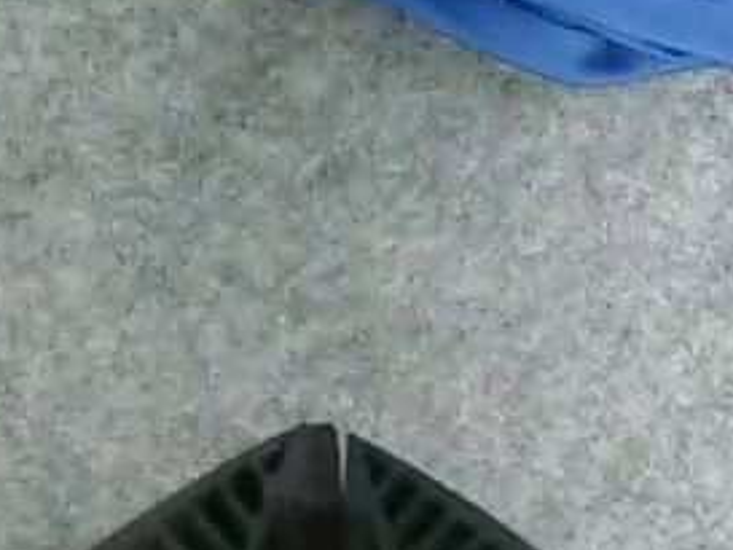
Prompt: does the surface at <202, 205> exceed 45 cm in distance from the camera
(yes/no)
Response: no

Prompt: Find the depth of the surface at <33, 441>.
Response: About 25.9 cm from the camera.

Prompt: what depth is the surface at <353, 511> at
Response: Roughly 12.1 cm.

